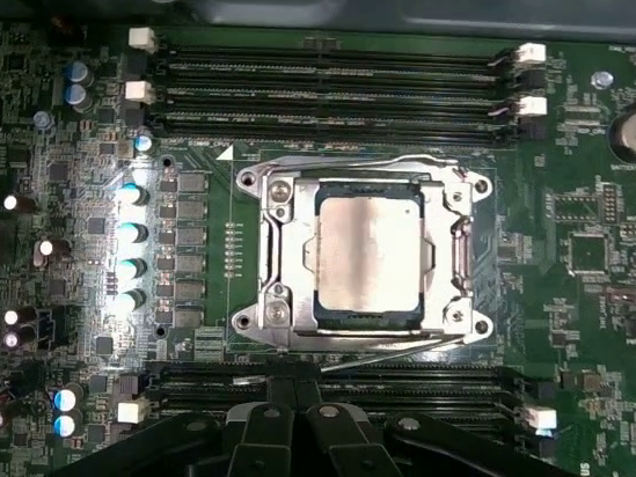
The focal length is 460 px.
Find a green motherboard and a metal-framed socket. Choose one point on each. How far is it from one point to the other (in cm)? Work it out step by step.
Green motherboard: pixel (46, 95), depth ≈ 18.5 cm
Metal-framed socket: pixel (277, 257), depth ≈ 17.8 cm
Offset in the image plane ≈ 11.3 cm
Depth offset = 18.5 − 17.8 = 0.7 cm
Straight-line distance = √(offset in the image plane² + depth offset²) = √(11.3² + 0.7²) = 11.3 cm
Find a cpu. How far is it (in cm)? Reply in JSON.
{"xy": [370, 252], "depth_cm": 17.6}
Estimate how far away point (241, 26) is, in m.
0.191
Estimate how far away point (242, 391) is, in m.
0.176
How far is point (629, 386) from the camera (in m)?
0.184
